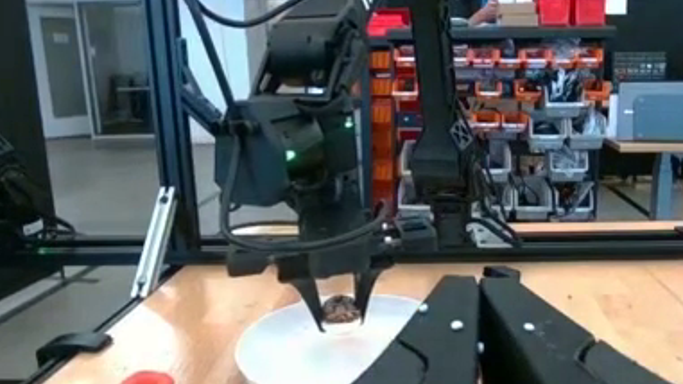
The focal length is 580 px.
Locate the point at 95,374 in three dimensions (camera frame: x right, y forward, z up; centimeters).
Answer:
(-21.0, 53.4, -15.8)

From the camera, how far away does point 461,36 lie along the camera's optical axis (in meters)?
2.221

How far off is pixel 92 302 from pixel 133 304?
87.52 inches

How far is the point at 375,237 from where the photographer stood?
474 mm

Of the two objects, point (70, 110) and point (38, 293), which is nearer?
point (38, 293)

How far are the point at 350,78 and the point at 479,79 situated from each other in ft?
6.182

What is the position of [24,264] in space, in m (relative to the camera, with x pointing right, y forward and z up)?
(-0.428, 0.850, -0.099)

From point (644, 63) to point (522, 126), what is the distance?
5.245ft

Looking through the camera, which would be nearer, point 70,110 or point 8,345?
point 8,345

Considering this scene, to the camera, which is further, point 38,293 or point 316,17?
point 38,293

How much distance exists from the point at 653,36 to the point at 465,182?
11.613 ft

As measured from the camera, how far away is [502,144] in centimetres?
215.0

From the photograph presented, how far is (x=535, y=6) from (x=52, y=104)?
13.399 feet

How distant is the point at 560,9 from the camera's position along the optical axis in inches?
82.75

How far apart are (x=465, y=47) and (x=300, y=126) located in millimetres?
1963

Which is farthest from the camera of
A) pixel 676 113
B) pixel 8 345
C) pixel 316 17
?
pixel 8 345

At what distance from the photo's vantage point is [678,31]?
3.512m

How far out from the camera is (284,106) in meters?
0.424

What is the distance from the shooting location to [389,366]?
67mm

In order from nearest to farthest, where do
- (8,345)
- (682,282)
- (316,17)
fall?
1. (316,17)
2. (682,282)
3. (8,345)

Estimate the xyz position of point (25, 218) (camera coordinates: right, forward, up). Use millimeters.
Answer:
(-422, 843, -35)

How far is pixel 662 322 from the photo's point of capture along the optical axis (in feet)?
1.779

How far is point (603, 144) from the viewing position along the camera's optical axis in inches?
80.67
